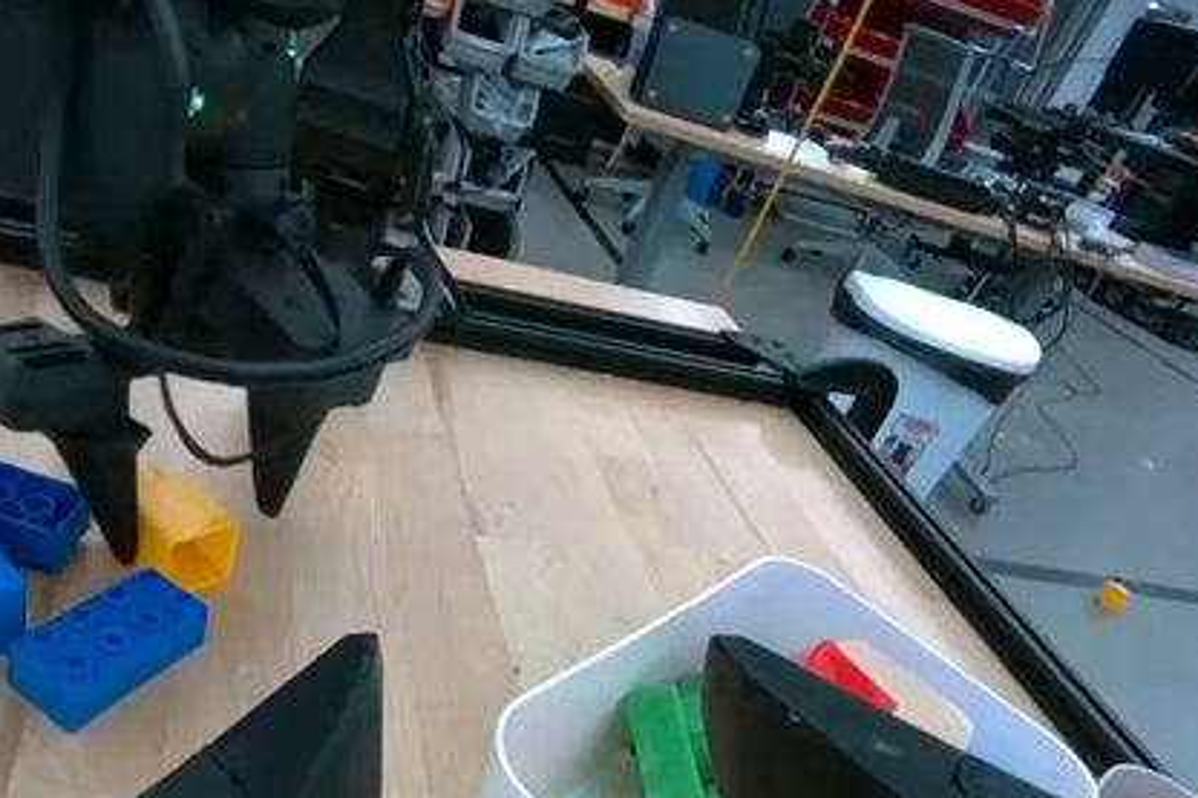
The blue brick @ <90, 655> — how long is it in centimetres? Number only.
Answer:
6.3
What gripper opening do I need for the blue brick @ <90, 655> in centimetres? Number only.
Answer:
3.6
